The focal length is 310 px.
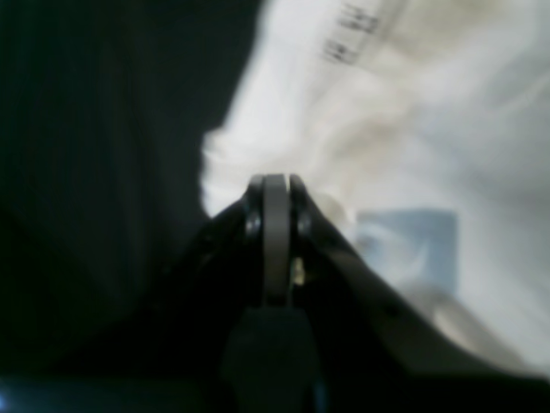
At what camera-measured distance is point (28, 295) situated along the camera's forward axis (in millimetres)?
277

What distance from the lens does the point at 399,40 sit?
13.8 centimetres

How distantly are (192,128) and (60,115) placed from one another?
10.7 cm

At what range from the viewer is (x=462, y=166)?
146mm

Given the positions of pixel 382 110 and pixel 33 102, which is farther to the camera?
pixel 33 102

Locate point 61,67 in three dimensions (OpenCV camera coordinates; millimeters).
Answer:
(-141, -92, 204)

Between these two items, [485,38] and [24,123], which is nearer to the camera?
[485,38]

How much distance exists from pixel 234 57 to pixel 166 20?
4.6 centimetres

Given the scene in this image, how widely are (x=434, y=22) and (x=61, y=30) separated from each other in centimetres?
21.8

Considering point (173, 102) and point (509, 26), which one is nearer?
point (509, 26)

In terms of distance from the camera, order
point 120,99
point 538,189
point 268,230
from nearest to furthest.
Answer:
point 268,230, point 538,189, point 120,99

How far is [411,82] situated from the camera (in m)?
0.143

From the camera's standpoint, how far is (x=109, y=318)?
248 mm

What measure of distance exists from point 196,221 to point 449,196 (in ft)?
0.468

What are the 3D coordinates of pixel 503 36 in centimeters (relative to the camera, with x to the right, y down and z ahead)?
(9.4, -7.0, 12.8)

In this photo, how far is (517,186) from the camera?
14.1cm

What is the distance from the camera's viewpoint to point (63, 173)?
228 mm

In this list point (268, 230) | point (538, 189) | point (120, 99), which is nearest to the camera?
point (268, 230)

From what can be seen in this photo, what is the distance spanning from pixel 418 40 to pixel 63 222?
264mm

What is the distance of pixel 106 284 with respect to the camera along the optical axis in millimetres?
240

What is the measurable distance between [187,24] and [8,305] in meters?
0.309

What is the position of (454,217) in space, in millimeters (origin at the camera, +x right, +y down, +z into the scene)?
(86, 5, 150)

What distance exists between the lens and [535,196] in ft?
0.457
